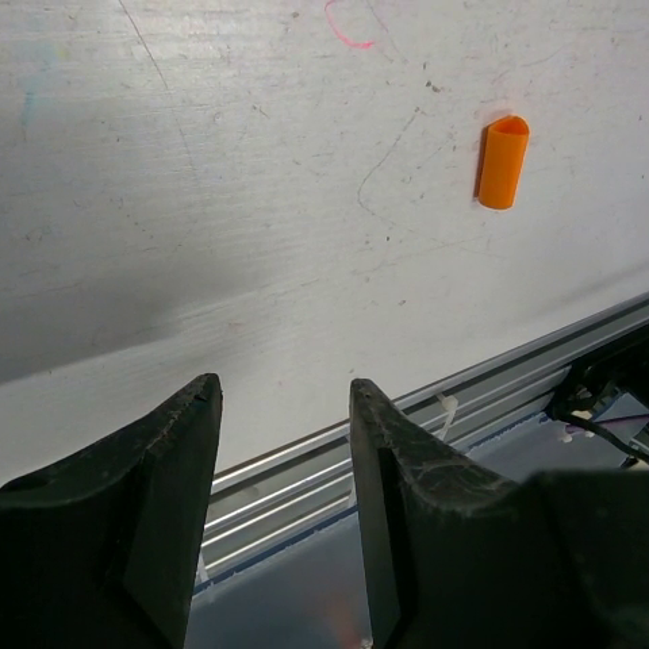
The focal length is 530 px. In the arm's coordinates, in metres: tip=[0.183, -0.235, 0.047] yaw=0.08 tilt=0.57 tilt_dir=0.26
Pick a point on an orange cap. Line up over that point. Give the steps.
Orange cap: at (506, 134)
Spot straight below the gripper: (228, 317)
Gap right in the picture ≈ 0.098 m
Gap up in the picture ≈ 0.041 m
Picture right, in the arm's axes = (cos(yaw), sin(yaw)) = (cos(0.08), sin(0.08)) = (0.997, 0.080)
Picture up, in the arm's axes = (-sin(yaw), cos(yaw)) = (-0.080, 0.997)
Move = gap right * picture right + gap up * picture up = 0.098 * (0.997, 0.080) + 0.041 * (-0.080, 0.997) = (0.094, 0.049) m
New position = tip + move = (0.183, -0.235) + (0.094, 0.049) = (0.277, -0.186) m
Length of the move = sqrt(0.094^2 + 0.049^2) = 0.106 m
Already lined up (within 0.02 m)? 0.106 >= 0.02, so no
